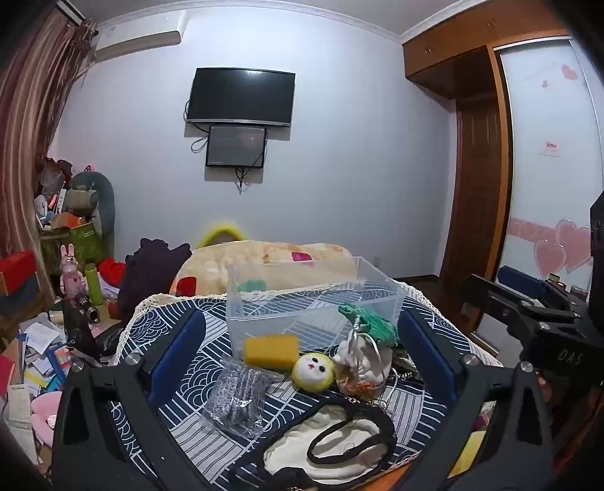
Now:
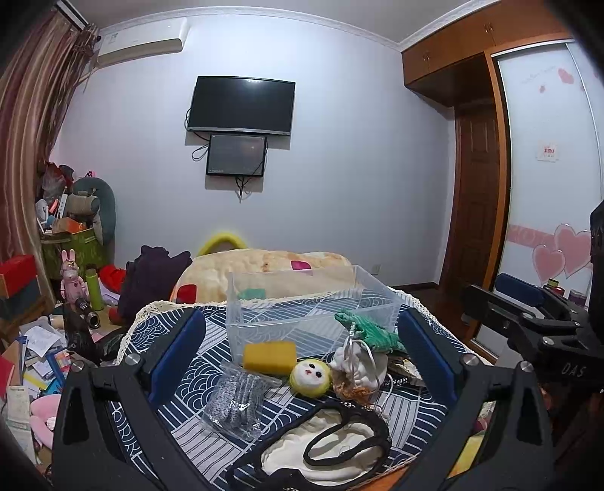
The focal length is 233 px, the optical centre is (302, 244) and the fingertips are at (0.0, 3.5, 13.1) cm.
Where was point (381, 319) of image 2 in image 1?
[384, 312]
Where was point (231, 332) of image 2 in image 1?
[232, 325]
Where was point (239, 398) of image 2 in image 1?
[240, 394]
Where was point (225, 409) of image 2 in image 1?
[226, 406]
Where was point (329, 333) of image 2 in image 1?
[331, 326]
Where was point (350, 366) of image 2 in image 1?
[354, 360]
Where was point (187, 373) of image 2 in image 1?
[187, 369]
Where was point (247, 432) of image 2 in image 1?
[249, 429]
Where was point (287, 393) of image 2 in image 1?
[290, 388]
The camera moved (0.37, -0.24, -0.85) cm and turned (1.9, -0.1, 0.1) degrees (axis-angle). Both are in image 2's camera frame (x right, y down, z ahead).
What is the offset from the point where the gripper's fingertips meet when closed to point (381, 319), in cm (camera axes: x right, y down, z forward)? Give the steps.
Same point in image 1: (384, 312)
Lens distortion: small
Corrected for the turn = (384, 312) rotated by (-1.9, 0.1, -0.1) degrees = (385, 320)
Shift in x = 385 − 381 = 4 px, too small to triangulate
Depth ≈ 31.8 cm
Right of the camera ≈ 11.6 cm
Down from the camera ≈ 11.1 cm
From the fingertips = (right, down, depth) − fingertips = (11.6, 11.1, 31.8) − (0.0, 3.5, 13.1) = (11.6, 7.6, 18.7) cm
Between the fingers? no
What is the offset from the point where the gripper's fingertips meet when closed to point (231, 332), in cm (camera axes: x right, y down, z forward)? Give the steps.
Same point in image 1: (232, 325)
Lens distortion: small
Corrected for the turn = (232, 325) rotated by (-1.9, 0.1, -0.1) degrees = (232, 334)
Shift in y = 334 − 332 = 2 px, too small to triangulate
Depth ≈ 25.0 cm
Right of the camera ≈ -8.3 cm
Down from the camera ≈ 10.3 cm
From the fingertips = (right, down, depth) − fingertips = (-8.3, 10.3, 25.0) − (0.0, 3.5, 13.1) = (-8.3, 6.8, 11.9) cm
Between the fingers? no
